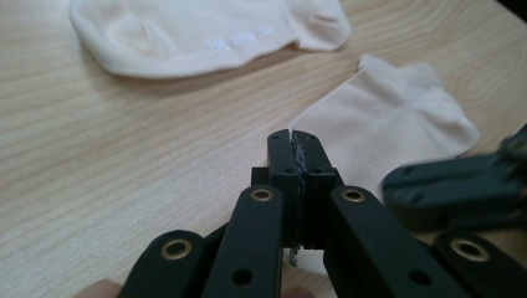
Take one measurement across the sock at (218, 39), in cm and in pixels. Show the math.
Real size ≈ 16.8 cm
Edges: (81, 39), (346, 39)
Size in pixels = 346 - 81 = 265 px
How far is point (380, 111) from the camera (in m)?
0.17
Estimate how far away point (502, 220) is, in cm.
8.5
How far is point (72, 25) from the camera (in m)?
0.14
